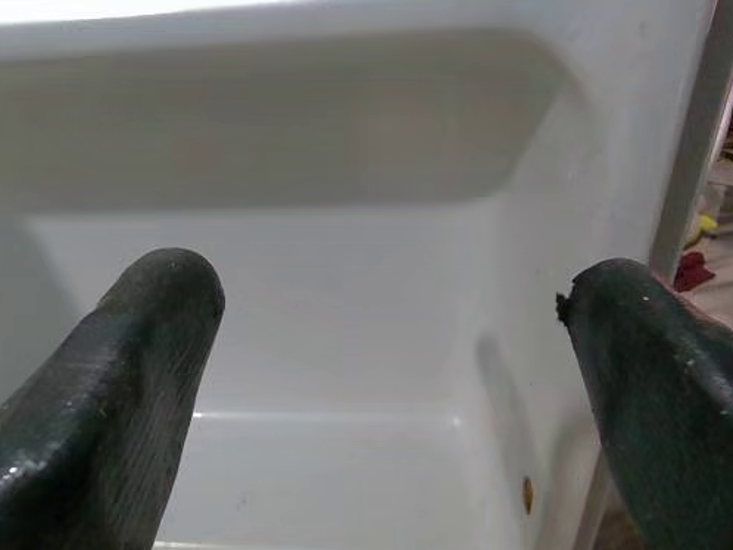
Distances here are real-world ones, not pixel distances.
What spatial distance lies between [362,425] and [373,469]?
0.74 inches

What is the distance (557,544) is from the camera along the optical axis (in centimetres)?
17.7

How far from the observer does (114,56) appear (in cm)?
12.9

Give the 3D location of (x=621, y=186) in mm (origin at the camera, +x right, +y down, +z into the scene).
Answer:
(54, -19, 126)

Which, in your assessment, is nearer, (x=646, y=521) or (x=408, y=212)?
(x=646, y=521)

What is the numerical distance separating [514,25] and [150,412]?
96mm

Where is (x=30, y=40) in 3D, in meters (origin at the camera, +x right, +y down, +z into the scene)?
(-0.075, -0.052, 0.128)

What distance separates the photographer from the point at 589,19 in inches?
4.50

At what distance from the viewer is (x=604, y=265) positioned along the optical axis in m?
0.10

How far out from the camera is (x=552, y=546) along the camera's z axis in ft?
0.59

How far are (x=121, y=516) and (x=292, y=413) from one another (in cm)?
18.9

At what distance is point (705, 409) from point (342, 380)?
0.17 metres

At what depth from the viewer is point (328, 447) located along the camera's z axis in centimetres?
24.2

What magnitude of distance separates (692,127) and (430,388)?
5.63 inches

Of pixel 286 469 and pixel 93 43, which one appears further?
pixel 286 469

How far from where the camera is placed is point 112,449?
0.201 ft

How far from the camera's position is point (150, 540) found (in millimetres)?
71

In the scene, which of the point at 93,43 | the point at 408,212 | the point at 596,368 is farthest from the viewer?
the point at 408,212

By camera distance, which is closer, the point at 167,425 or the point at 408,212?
the point at 167,425

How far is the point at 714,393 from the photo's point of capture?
67mm

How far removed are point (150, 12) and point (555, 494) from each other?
0.16 metres

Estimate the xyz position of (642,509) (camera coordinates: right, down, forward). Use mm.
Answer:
(35, 30, 78)

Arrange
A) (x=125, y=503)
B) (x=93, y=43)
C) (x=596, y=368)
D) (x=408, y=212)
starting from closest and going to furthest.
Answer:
(x=125, y=503), (x=596, y=368), (x=93, y=43), (x=408, y=212)
